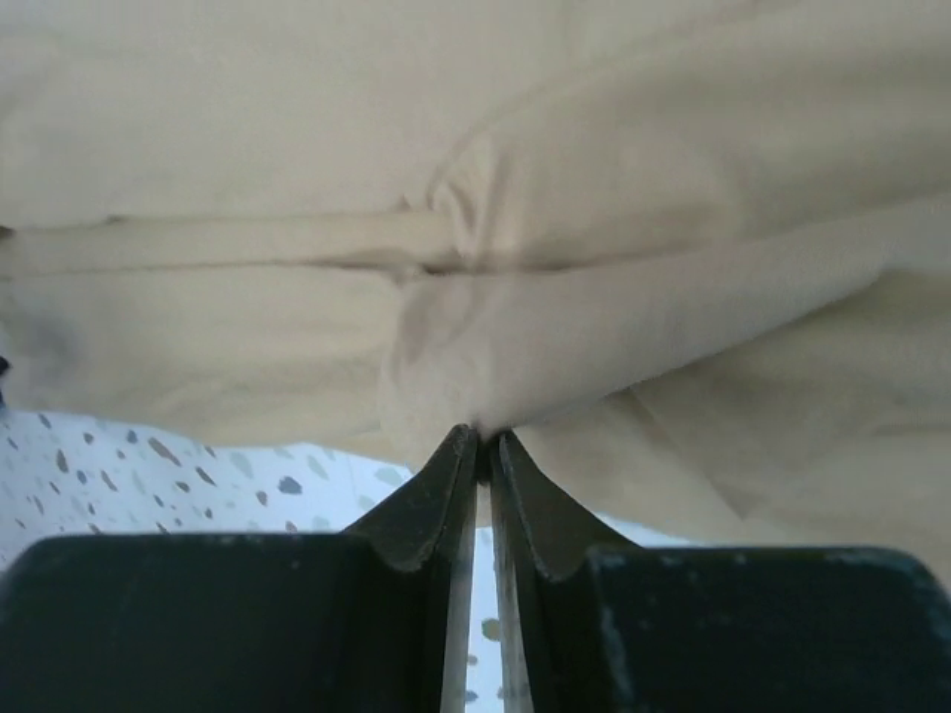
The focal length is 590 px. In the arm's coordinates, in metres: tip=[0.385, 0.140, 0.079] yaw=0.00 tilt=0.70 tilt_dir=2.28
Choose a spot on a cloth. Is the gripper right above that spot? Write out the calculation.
Cloth: pixel (672, 266)
Going straight down, the gripper lands at: (578, 356)
Error right in the image ≈ 0.031 m
Error up in the image ≈ 0.037 m
Image right, in the arm's axes = (cos(yaw), sin(yaw)) = (cos(0.00), sin(0.00)) = (1.000, 0.000)
Image up, in the arm's axes = (-sin(yaw), cos(yaw)) = (0.000, 1.000)
Move = error right × image right + error up × image up = 0.031 × (1.000, 0.000) + 0.037 × (0.000, 1.000) = (0.031, 0.037) m
Target = tip + move = (0.385, 0.140) + (0.031, 0.037) = (0.416, 0.177) m
Length of the move = √(0.031² + 0.037²) = 0.048 m
Lined up (within 0.02 m)? 0.048 ≥ 0.02, so no
